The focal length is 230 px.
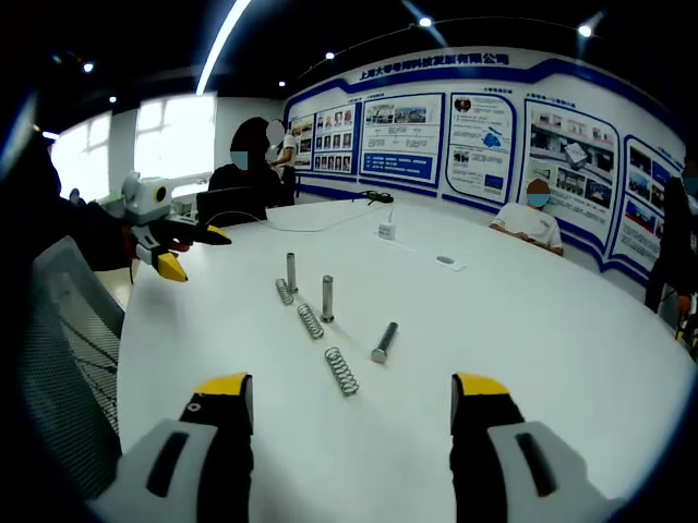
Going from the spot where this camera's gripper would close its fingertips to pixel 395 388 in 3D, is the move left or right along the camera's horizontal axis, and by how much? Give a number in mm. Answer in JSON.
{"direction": "right", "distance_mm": 35}

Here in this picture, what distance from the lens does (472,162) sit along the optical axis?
177.6 cm

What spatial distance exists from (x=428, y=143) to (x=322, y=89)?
2317mm

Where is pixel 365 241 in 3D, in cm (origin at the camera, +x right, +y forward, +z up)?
(3.1, 55.0, 6.8)

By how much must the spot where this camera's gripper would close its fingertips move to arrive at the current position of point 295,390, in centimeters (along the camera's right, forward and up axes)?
(-5.5, 5.4, -4.6)

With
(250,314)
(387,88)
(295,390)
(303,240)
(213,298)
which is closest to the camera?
(295,390)

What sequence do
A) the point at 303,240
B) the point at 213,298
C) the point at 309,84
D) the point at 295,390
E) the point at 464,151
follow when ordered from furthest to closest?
the point at 309,84, the point at 464,151, the point at 303,240, the point at 213,298, the point at 295,390

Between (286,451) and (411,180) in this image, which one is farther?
(411,180)

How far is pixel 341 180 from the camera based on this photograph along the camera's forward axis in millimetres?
3218

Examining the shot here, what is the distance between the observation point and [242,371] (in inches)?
7.44

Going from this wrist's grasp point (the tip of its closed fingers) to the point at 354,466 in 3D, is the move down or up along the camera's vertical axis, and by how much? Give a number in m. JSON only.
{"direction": "down", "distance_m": 0.079}

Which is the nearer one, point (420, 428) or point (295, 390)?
point (420, 428)

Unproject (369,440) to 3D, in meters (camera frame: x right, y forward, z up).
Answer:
(0.012, 0.140, -0.131)

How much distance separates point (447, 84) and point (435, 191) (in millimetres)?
1212

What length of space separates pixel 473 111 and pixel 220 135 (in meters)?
4.275

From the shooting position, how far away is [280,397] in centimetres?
17.1

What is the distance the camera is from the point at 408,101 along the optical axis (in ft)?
6.624

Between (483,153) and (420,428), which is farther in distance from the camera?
(483,153)

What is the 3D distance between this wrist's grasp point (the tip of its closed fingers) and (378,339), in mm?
128

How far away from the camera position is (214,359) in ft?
0.639

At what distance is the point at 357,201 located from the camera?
3.662ft

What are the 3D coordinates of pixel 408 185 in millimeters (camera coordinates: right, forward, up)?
(627, 2422, 945)

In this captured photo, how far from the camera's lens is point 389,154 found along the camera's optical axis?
246.4 cm

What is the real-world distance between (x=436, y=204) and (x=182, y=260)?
90.99 inches

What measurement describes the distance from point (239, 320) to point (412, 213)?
0.857 m

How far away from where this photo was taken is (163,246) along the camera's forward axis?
0.230 metres

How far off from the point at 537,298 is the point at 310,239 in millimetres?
525
